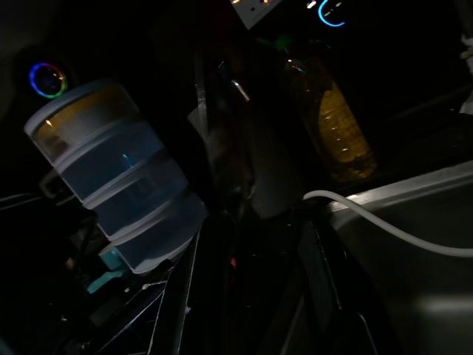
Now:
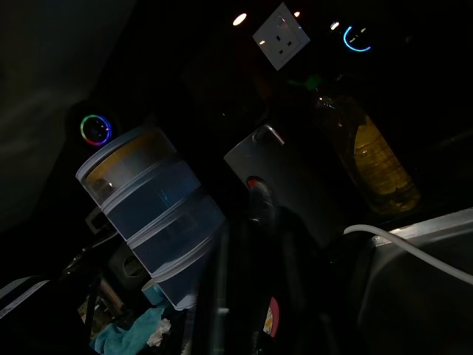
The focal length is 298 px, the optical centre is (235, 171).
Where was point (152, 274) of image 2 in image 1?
[109, 236]
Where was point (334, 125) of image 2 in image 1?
[301, 90]
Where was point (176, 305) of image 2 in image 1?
[134, 269]
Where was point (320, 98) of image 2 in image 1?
[289, 60]
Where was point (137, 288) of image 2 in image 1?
[94, 252]
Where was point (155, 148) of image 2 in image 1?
[115, 105]
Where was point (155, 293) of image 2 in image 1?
[113, 258]
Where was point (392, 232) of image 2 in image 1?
[348, 198]
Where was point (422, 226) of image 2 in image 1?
[376, 192]
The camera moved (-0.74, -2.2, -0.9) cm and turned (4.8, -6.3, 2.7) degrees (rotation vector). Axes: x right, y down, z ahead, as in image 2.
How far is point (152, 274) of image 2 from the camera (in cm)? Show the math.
Same point in image 1: (109, 236)
Lens distortion: small
With the camera's turn undone = (109, 236) rotated by (-4.8, 6.3, -2.7) degrees = (147, 265)
Parallax in y = 265 - 274 = -9 px, too small to triangulate
Depth ≈ 65.5 cm
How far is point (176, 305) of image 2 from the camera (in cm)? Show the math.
Same point in image 1: (134, 269)
Lens distortion: small
With the camera's turn undone = (134, 269) rotated by (-4.8, 6.3, -2.7) degrees = (172, 298)
Parallax in y = 298 - 305 = -7 px, too small to triangulate
Depth ≈ 66.5 cm
